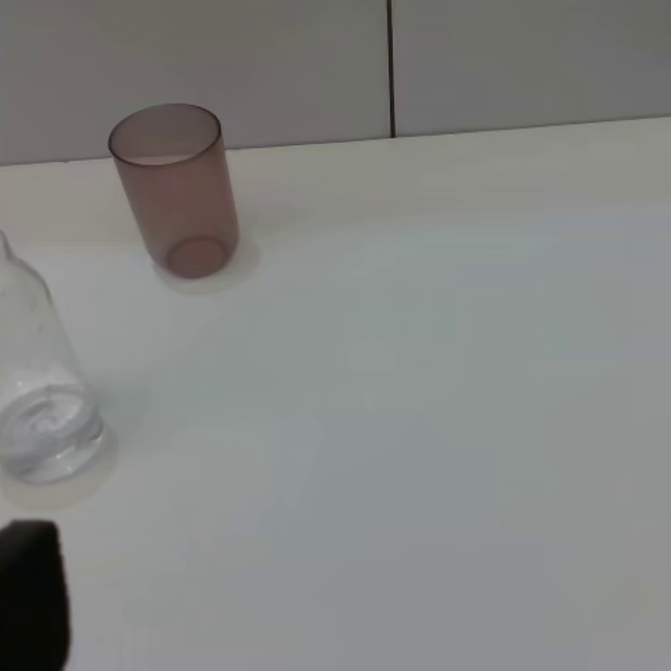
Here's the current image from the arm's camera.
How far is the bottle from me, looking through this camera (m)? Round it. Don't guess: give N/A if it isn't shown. 0.40 m from the camera.
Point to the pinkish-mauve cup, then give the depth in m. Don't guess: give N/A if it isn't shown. 176,189, 0.53 m
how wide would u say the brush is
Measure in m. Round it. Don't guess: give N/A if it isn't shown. N/A
